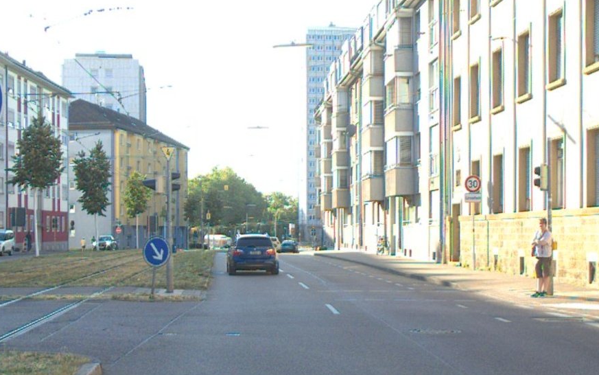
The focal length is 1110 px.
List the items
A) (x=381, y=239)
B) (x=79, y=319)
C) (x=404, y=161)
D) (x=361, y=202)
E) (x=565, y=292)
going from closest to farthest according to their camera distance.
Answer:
1. (x=79, y=319)
2. (x=565, y=292)
3. (x=404, y=161)
4. (x=381, y=239)
5. (x=361, y=202)

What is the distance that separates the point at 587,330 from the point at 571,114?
13.8 metres

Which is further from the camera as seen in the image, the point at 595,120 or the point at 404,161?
the point at 404,161

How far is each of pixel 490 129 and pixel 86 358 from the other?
95.2 feet

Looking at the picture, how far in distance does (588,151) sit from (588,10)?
3460 millimetres

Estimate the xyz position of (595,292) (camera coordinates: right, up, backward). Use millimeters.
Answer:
(7040, -2384, -26543)

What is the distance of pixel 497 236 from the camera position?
37.8 meters

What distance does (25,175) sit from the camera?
195 ft

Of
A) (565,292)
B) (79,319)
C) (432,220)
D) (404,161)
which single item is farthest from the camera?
(404,161)

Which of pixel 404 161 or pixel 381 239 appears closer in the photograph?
pixel 404 161

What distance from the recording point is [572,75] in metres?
30.1

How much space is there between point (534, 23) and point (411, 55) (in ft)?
68.4

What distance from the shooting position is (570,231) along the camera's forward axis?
30.1 metres

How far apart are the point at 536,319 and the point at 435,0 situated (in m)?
31.6

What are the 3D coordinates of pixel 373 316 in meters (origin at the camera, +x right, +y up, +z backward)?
(1.34, -2.22, -20.04)

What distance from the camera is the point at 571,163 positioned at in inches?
1185

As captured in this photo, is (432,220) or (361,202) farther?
(361,202)

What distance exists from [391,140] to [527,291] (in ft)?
94.8

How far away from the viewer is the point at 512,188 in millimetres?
36027

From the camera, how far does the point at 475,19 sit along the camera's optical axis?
41054mm

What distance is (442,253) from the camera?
4653 centimetres

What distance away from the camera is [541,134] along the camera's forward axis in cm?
3284

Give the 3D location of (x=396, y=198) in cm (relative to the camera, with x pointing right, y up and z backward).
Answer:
(515, -57, -5927)
